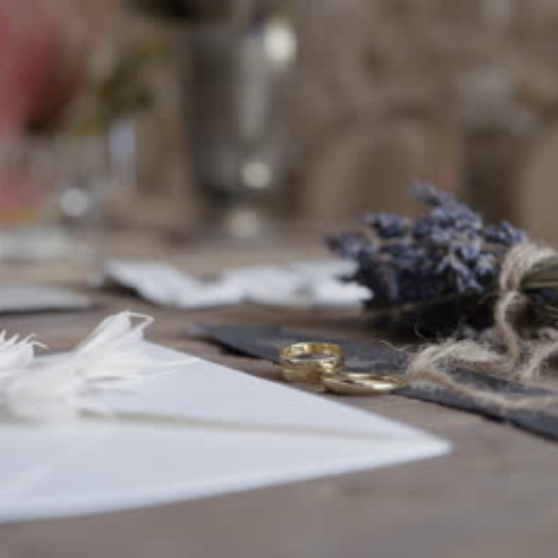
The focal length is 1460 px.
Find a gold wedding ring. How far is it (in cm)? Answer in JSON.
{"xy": [362, 383], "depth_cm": 38.2}
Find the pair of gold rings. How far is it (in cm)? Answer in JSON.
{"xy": [330, 370], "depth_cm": 39.3}
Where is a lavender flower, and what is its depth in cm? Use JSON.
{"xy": [428, 252], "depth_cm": 46.0}
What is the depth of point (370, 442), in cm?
33.0
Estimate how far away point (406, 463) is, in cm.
32.6
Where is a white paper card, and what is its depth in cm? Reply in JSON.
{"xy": [115, 451], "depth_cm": 32.3}
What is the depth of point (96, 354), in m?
0.364
